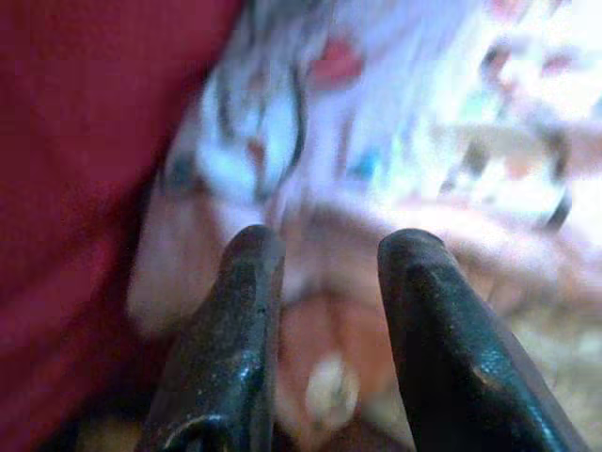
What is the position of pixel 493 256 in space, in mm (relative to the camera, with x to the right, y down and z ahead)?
(155, 25, 301)

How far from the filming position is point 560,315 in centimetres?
32.1

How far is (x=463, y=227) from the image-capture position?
307 millimetres

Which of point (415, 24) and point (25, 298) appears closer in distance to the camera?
point (25, 298)

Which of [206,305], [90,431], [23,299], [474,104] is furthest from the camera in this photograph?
[90,431]

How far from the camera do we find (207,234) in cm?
37.2

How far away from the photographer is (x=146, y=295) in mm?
403

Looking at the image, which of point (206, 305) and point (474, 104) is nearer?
point (206, 305)

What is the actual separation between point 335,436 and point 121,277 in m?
0.279

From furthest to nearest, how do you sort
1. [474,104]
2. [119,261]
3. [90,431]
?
[90,431] > [119,261] > [474,104]

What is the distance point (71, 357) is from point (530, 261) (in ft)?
1.503

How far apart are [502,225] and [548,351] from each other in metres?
0.116

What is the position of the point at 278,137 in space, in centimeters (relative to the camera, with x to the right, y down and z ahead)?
(-2.1, -9.4, 40.9)

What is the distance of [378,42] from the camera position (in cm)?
44.7

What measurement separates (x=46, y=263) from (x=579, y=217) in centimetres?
44.6

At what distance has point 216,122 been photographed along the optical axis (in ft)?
1.323

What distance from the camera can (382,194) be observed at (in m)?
0.331

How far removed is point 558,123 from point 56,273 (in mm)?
463

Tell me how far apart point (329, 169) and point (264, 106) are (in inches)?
4.28

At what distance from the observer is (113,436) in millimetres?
497

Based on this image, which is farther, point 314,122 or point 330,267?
point 314,122

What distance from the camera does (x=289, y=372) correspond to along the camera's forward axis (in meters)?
0.320

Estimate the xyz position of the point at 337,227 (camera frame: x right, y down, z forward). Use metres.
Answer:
(0.032, 0.002, 0.324)
